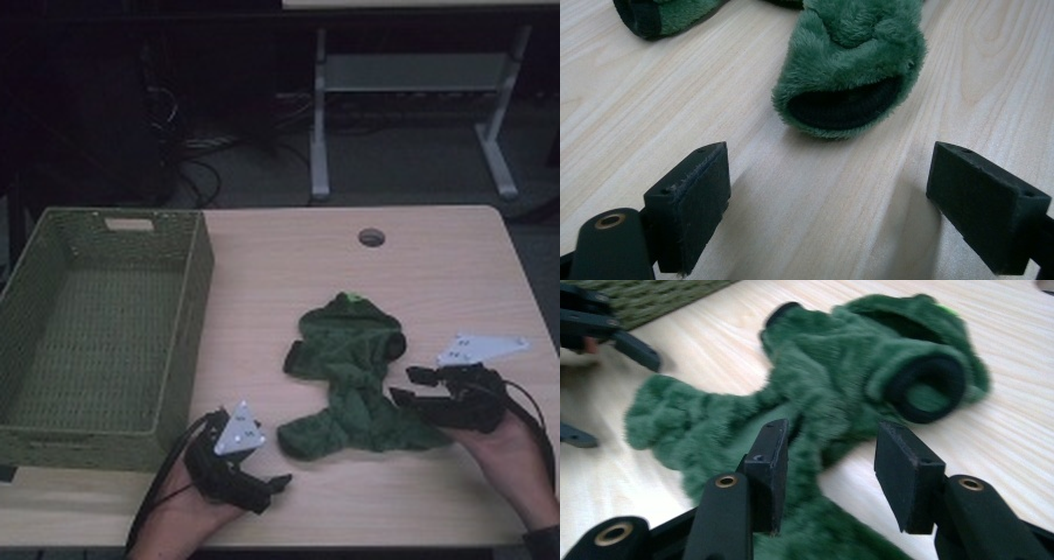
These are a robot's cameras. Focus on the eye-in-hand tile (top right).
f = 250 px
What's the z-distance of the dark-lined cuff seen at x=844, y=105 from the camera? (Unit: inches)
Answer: 4.0 in
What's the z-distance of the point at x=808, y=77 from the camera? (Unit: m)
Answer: 0.092 m
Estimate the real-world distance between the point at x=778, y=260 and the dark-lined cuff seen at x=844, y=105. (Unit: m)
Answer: 0.064 m
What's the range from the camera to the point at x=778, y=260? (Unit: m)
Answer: 0.092 m
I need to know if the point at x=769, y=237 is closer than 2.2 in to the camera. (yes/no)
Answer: no
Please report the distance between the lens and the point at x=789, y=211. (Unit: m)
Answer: 0.100 m
